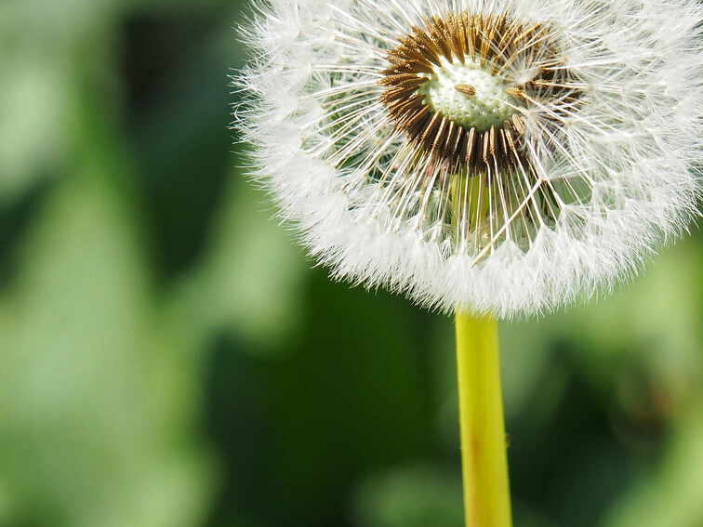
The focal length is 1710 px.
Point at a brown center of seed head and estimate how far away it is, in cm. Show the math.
Position in the image: (472, 88)
Edges: (383, 101), (565, 71)
Size in pixels = sqrt((565 - 383)**2 + (101 - 71)**2) = 184 px
True size ~ 1.5 cm
Depth = focal length * true size / size in pixels = 1710 * 1.5 / 184 = 13.9 cm
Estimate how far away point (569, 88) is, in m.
0.151
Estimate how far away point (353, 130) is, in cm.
16.1
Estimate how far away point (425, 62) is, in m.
0.140
